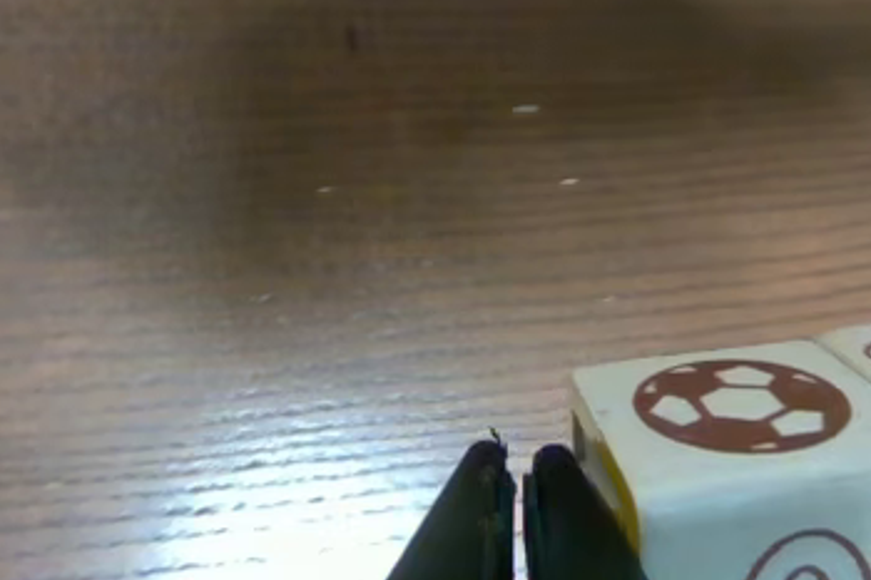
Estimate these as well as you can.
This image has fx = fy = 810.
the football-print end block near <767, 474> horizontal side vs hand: Right.
